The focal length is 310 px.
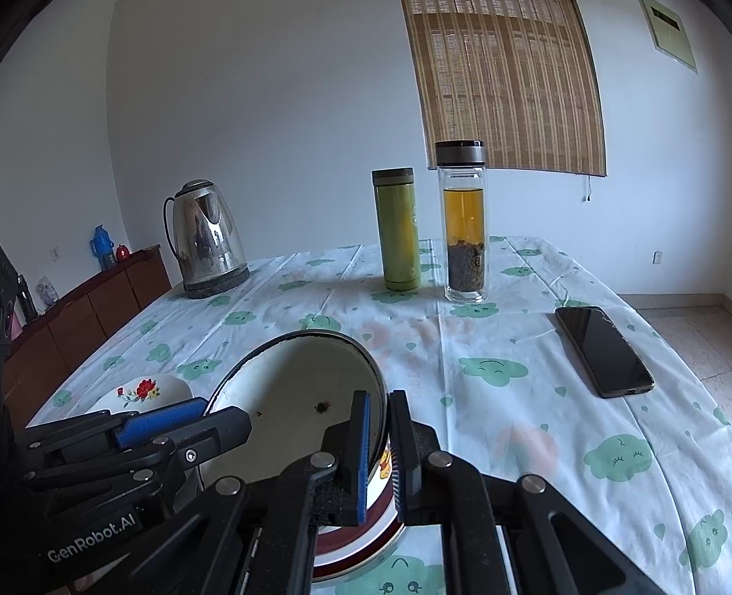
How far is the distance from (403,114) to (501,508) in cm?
179.3

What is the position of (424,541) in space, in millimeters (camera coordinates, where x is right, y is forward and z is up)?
(35, 138, -146)

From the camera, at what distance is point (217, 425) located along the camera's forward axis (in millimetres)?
113

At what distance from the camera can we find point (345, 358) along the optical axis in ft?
0.50

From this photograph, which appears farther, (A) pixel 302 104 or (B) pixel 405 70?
(A) pixel 302 104

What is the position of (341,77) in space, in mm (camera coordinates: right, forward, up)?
(-145, 1415, 1266)

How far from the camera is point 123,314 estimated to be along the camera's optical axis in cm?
170.4

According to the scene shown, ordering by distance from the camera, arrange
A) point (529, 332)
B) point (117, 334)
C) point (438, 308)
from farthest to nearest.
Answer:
1. point (117, 334)
2. point (438, 308)
3. point (529, 332)

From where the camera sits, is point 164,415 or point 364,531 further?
point 164,415

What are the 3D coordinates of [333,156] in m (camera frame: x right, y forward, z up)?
(-0.190, 1.631, 0.819)

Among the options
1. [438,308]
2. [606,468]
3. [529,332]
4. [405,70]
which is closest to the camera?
[606,468]

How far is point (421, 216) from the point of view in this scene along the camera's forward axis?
171.2 centimetres

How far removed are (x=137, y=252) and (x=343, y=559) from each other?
263.4cm

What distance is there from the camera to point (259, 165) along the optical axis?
170.2 cm

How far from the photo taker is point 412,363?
0.30 m

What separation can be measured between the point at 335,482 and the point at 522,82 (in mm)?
2000

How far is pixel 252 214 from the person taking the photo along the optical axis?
1849 millimetres

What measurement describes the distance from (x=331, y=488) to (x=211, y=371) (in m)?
0.32

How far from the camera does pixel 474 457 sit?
188mm

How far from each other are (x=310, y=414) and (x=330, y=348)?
0.04m

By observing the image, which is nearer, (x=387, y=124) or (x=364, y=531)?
(x=364, y=531)

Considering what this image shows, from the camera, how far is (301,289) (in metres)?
0.53

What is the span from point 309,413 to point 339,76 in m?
1.84
